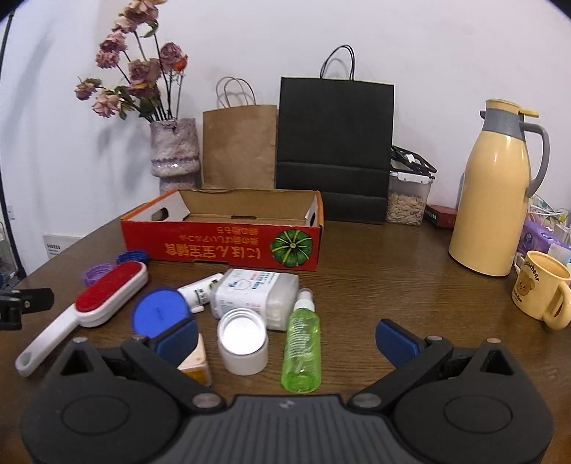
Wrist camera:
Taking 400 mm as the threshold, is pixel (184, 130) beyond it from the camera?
Yes
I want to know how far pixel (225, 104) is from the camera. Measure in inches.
It's roughly 26.4 in from the lens.
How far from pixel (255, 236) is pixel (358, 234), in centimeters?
Around 24.4 cm.
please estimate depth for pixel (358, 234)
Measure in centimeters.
Approximately 53.3 cm.
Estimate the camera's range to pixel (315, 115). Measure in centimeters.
I'd say 55.2 cm.
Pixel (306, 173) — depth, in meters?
The depth is 0.595 m.
